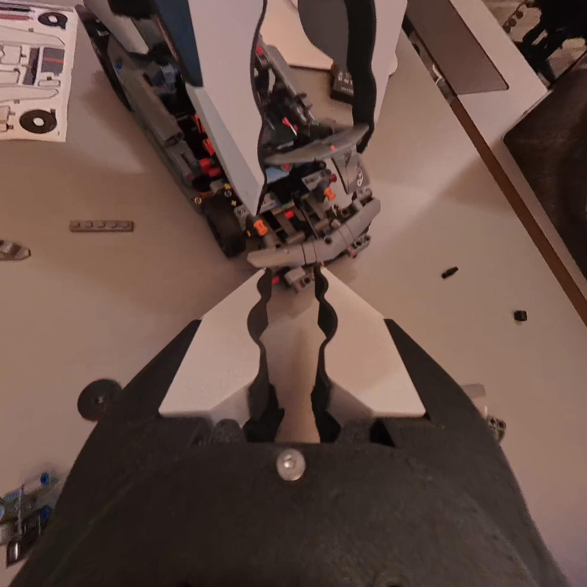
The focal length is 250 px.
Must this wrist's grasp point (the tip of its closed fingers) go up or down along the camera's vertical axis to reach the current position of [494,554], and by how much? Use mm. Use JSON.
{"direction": "down", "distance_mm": 56}

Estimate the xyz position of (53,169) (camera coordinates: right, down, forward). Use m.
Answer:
(-0.186, -0.096, 0.191)

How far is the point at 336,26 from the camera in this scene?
0.120 metres

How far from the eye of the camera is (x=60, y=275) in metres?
0.171

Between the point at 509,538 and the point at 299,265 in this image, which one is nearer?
the point at 509,538

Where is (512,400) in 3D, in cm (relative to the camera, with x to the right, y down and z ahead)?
(18.0, 8.7, 20.2)

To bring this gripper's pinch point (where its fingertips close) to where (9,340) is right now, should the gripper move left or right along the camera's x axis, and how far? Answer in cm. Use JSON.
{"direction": "left", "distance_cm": 17.9}

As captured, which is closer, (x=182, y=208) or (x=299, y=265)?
(x=299, y=265)

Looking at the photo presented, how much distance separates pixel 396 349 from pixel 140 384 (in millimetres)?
78

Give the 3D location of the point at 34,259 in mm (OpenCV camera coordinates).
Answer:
(-180, -23, 171)

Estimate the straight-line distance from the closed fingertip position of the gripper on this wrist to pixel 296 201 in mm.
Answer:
53

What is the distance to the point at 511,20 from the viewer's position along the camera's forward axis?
4.039ft

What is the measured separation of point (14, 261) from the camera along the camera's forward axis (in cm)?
16.8

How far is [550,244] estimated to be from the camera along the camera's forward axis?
0.259m

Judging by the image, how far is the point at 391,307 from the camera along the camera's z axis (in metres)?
0.208

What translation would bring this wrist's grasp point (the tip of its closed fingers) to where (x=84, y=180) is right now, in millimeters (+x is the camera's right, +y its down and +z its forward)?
(-164, -74, 40)

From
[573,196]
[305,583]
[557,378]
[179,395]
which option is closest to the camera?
[305,583]

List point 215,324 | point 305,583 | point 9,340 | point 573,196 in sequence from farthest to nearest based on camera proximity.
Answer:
point 573,196, point 9,340, point 215,324, point 305,583

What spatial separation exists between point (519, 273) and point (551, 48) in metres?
2.179

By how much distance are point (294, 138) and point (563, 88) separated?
279 millimetres

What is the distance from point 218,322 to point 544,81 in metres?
2.600

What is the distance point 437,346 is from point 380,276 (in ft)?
0.243

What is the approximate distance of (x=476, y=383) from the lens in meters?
0.200

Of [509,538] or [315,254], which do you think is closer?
[509,538]

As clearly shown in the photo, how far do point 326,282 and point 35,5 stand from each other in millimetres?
387

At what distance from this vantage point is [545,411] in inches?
8.01

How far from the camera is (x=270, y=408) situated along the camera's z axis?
16.9 centimetres
